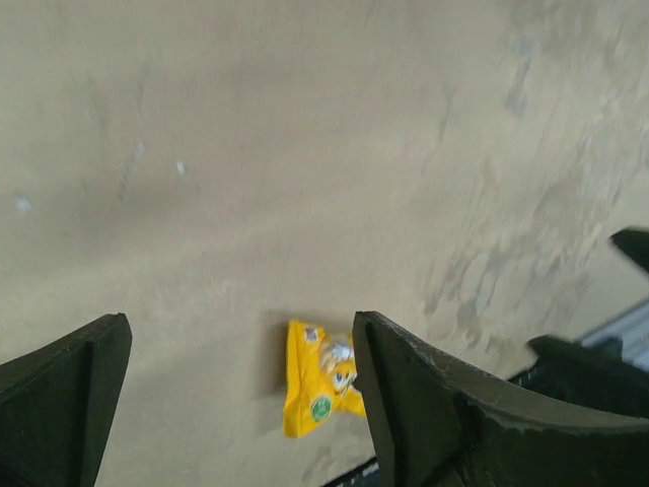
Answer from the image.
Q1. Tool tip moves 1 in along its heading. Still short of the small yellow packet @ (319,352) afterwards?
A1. Yep

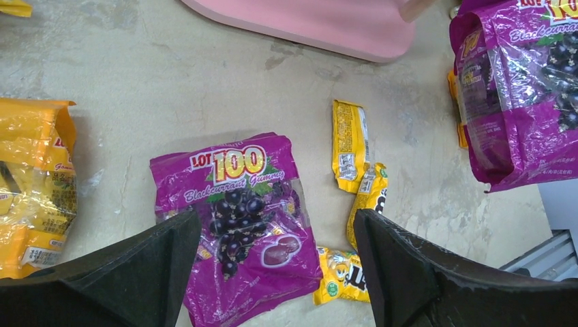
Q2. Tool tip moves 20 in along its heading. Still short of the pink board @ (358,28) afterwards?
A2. Nope

